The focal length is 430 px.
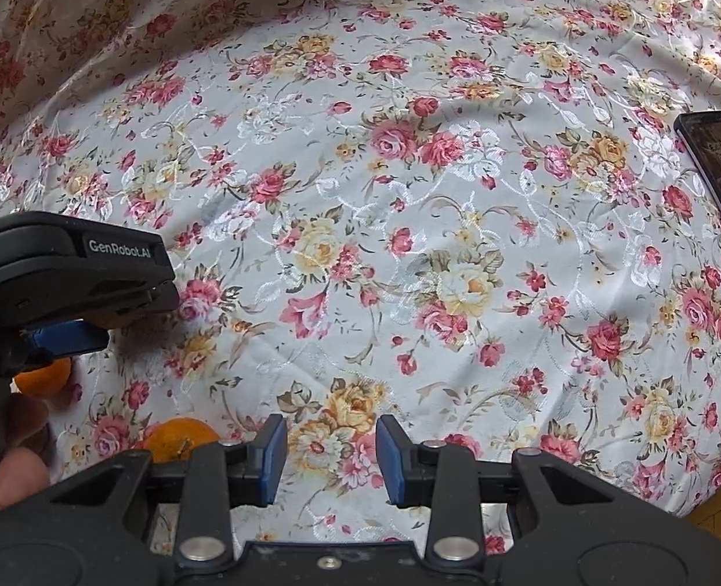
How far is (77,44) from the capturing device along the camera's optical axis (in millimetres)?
274

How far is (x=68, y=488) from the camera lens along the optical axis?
0.06 meters

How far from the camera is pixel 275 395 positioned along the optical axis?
216 millimetres

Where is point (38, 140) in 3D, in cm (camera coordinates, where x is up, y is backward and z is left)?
(14.1, -28.5, 27.8)

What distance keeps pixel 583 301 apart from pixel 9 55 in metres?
0.48

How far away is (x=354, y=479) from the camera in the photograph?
200mm

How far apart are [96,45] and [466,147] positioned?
0.32 m

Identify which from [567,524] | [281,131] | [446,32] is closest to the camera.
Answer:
[567,524]

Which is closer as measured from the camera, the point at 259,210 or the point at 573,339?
the point at 573,339

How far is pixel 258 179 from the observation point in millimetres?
253

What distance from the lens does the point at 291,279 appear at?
0.765 ft

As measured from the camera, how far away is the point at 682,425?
7.68 inches

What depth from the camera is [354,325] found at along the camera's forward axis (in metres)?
0.22

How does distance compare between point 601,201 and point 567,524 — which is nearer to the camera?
point 567,524

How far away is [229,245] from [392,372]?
0.12m

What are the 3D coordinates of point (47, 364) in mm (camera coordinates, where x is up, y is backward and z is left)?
(-33, -170, 153)

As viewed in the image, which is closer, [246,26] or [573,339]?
[573,339]

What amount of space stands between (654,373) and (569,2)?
1.071ft

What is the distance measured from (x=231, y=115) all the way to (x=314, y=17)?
121 millimetres

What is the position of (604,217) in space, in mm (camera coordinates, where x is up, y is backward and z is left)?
(47, -232, -149)

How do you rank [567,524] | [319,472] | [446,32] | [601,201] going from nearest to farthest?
[567,524] < [319,472] < [601,201] < [446,32]

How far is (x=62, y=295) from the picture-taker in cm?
10.8

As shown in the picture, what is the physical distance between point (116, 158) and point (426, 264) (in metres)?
0.23
